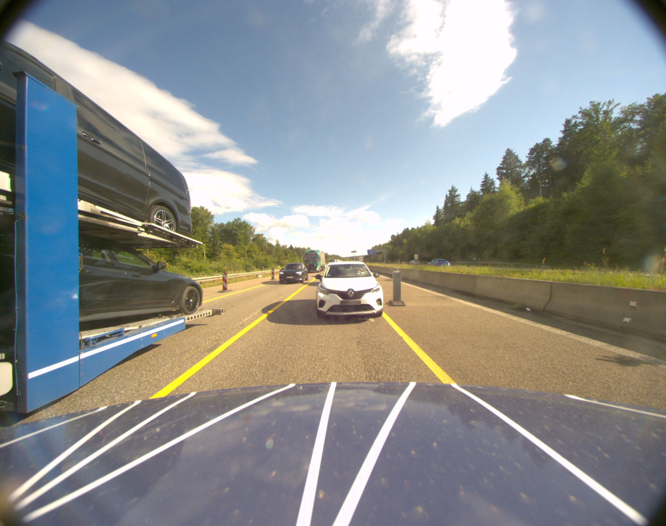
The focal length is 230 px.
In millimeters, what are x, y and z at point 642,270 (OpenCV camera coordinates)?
(24071, 390, 18283)

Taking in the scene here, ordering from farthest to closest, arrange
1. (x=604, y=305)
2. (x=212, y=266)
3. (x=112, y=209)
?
(x=212, y=266) > (x=604, y=305) > (x=112, y=209)

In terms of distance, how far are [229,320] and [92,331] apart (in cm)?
400

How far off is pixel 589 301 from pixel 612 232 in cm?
2966

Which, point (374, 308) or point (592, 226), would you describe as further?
point (592, 226)

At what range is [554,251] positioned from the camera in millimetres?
29440

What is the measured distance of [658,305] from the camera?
4.22 metres

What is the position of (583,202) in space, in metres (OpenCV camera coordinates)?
(27.40, -6.93, 25.72)

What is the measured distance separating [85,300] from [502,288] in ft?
34.4

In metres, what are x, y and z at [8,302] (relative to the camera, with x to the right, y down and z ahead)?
(-3.10, 0.35, 2.22)

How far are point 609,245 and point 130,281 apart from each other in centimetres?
3895

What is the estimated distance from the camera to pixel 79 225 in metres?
2.88

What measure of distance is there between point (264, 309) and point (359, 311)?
4400 mm

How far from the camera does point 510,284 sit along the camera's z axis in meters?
7.89

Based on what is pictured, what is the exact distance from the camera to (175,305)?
195 inches

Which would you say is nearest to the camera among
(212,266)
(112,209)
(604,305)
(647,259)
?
(112,209)

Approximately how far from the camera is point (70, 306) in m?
2.62

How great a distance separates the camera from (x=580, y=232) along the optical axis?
27377 mm

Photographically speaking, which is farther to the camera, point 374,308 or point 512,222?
point 512,222

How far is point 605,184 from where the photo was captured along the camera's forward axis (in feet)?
81.9

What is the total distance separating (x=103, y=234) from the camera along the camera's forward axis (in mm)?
3293

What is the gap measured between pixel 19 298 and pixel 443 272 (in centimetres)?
1490

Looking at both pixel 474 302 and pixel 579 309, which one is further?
pixel 474 302
